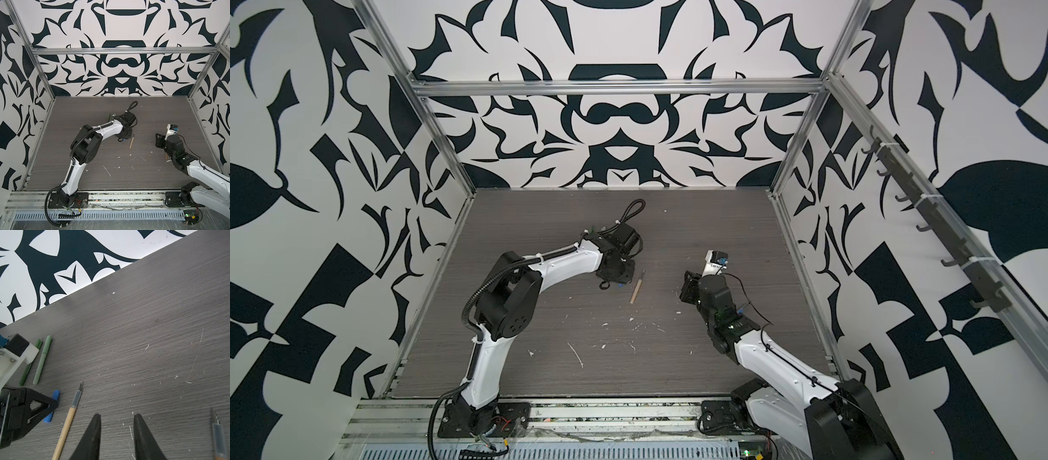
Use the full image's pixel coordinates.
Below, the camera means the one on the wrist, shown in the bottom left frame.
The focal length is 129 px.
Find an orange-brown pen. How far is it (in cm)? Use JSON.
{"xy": [217, 435], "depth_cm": 14.9}
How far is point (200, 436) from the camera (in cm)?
15.9
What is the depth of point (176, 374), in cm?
20.6
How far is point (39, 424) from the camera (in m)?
0.27
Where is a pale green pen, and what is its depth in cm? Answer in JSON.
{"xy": [42, 361], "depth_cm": 35.4}
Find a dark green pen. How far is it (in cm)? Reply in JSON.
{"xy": [24, 377], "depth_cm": 35.5}
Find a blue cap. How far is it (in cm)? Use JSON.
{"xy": [55, 394], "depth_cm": 27.8}
